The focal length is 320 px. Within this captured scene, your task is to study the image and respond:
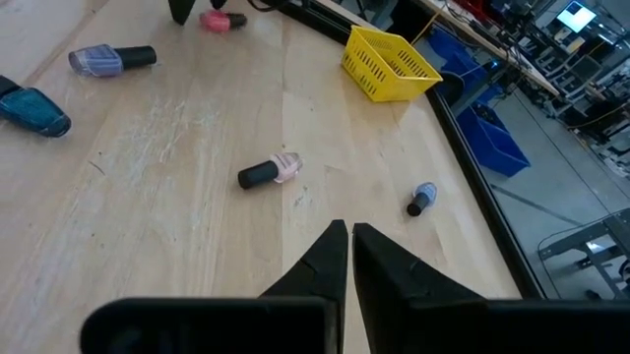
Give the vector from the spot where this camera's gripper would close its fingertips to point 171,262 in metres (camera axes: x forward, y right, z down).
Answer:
(0.081, -0.098, 0.032)

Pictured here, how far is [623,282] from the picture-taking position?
220.1cm

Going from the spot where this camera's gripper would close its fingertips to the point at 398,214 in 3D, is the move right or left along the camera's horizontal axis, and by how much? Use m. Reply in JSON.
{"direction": "right", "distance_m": 0.076}

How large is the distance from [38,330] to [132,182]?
9.4 cm

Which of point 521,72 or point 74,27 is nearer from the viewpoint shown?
point 74,27

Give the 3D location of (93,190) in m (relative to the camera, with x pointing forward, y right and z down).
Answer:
(0.191, -0.137, 0.008)

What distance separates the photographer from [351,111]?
0.421 m

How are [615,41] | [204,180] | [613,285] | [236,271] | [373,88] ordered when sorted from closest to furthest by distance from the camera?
[236,271] < [204,180] < [373,88] < [613,285] < [615,41]

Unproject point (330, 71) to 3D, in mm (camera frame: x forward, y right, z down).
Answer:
(462, 20, -156)

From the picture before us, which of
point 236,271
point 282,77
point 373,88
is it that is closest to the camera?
point 236,271

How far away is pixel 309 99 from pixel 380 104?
0.469ft

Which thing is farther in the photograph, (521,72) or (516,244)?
(521,72)

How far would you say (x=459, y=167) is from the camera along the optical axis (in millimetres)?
488

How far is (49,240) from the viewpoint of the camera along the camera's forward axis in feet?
0.542

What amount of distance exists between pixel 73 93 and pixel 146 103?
4.7cm

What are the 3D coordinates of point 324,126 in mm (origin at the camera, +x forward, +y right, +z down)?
(364, 9, -59)

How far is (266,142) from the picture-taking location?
298mm

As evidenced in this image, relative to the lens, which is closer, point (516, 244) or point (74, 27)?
point (74, 27)

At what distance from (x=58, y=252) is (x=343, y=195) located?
21.8 cm

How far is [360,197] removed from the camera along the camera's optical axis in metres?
0.322

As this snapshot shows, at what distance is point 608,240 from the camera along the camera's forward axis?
7.161 ft

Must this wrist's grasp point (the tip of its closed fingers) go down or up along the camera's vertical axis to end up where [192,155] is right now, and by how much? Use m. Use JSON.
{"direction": "up", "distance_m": 0.036}

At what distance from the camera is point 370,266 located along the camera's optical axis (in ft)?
0.260

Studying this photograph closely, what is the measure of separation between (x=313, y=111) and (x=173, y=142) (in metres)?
0.175

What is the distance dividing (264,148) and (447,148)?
337mm

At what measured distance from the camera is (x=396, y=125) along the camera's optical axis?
1.516ft

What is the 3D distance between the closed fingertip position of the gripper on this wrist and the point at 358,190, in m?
0.220
